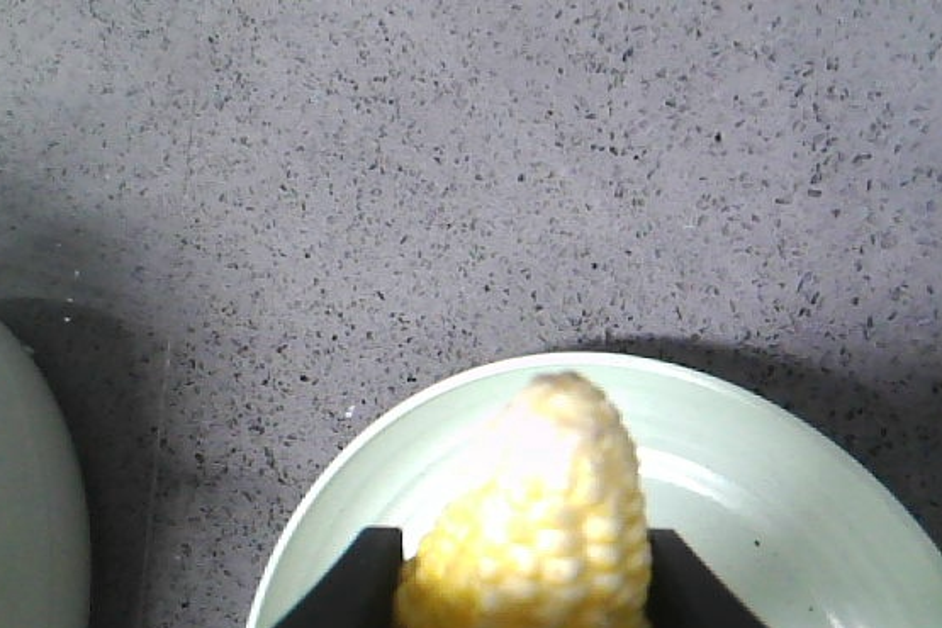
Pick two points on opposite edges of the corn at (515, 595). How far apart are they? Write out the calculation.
Physical span ≈ 3.0 cm
Edge pixels: (398, 590), (644, 601)
Span in the image = √((644 - 398)² + (601 - 590)²) = 246 px
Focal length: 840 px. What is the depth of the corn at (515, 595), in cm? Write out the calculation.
Distance from the camera = focal length · physical span / span in the image = 840 · 3.0 / 246 = 10.2 cm
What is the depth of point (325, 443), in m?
0.274
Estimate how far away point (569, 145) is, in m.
0.256
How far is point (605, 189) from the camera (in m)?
0.248
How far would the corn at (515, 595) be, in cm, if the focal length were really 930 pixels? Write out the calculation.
Distance from the camera = focal length · physical span / span in the image = 930 · 3.0 / 246 = 11.3 cm
